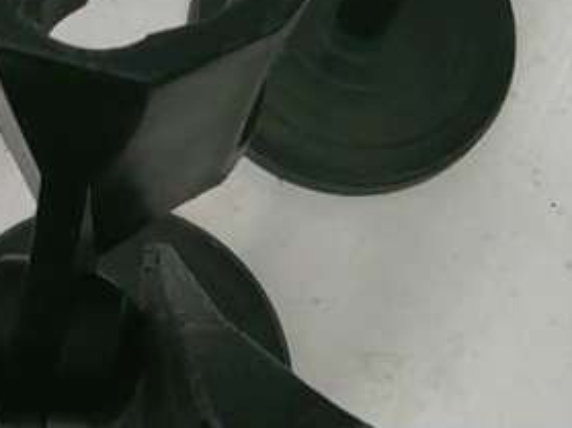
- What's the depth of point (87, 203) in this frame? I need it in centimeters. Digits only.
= 9.9
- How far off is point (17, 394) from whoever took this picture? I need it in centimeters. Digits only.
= 11.1
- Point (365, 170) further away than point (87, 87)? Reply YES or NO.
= YES.
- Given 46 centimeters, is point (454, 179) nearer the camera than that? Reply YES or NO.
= YES.
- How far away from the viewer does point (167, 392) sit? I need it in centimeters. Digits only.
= 9.0
